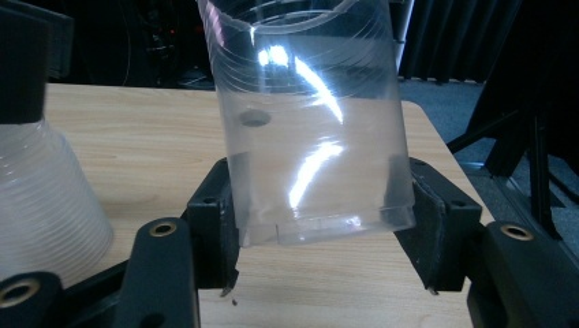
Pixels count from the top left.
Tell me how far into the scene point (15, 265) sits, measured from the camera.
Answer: 188 millimeters.
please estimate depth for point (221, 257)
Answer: 71 millimeters.
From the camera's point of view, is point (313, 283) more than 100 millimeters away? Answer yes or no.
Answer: Yes.
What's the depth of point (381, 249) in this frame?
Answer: 243 millimeters.
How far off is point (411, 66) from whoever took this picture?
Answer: 2088 millimeters.
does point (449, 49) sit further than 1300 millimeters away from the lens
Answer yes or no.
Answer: Yes.
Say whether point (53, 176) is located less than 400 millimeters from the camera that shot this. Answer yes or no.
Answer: Yes.
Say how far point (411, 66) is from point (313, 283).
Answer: 2196 millimeters.
